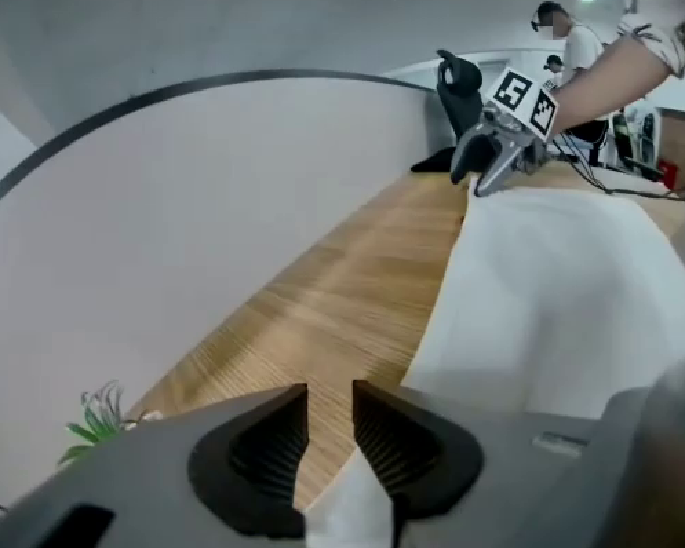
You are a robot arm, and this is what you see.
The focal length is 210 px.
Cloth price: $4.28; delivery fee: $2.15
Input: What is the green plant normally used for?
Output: It is normally used for decoration.
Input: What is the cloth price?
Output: The cloth price is $4.28.
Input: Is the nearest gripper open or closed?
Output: The nearest gripper is open, with a gap between its fingers.
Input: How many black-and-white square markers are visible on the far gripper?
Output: Two black-and-white square markers are visible.
Input: How far away from the viewer does point 269,205 sit? Round it.
Output: 0.24 m
Input: Estimate the distance from the camera to the curved pale grey wall located at 152,211. Round it.
Output: 0.14 m
Input: What's the depth to point 463,160? Round it.
Output: 0.31 m
Input: Say which is nearer to the lens: point 448,358 or point 456,171.
Output: point 448,358
